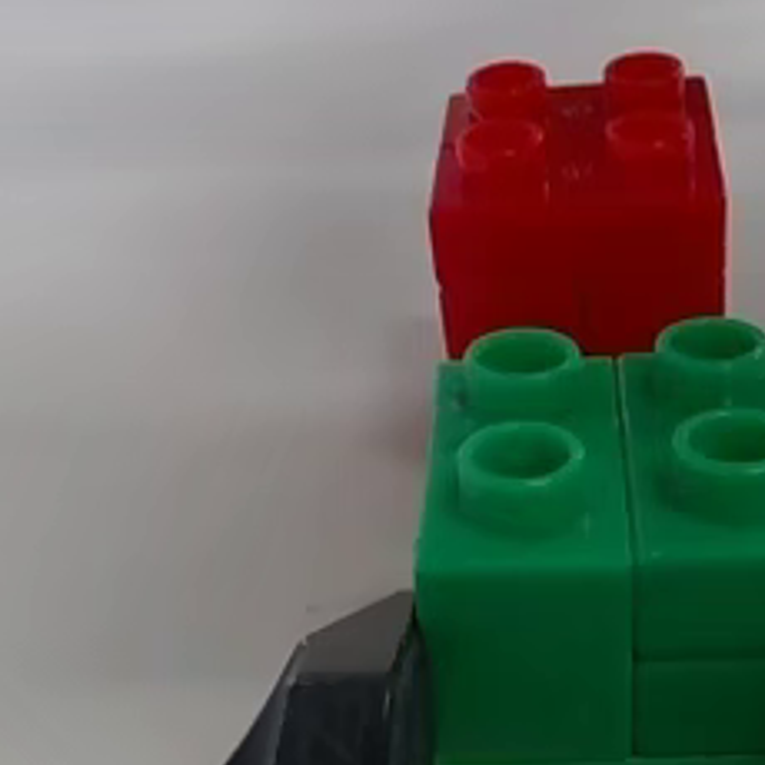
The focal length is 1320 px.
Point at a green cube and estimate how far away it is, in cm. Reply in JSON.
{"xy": [523, 547], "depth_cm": 9.2}
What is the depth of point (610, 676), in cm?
9.6
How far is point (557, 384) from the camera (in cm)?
10.5
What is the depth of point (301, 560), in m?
0.141
